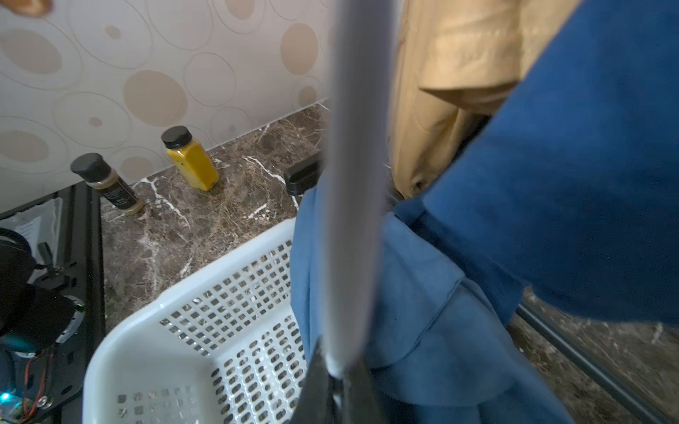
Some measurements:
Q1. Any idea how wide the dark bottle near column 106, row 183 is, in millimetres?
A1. Roughly 40 millimetres.

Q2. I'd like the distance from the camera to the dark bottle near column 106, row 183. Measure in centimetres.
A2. Roughly 37.9 centimetres.

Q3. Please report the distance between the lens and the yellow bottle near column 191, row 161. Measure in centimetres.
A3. 40.5 centimetres.

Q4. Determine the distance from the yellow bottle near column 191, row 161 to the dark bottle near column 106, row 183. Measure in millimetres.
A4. Estimated: 129 millimetres.

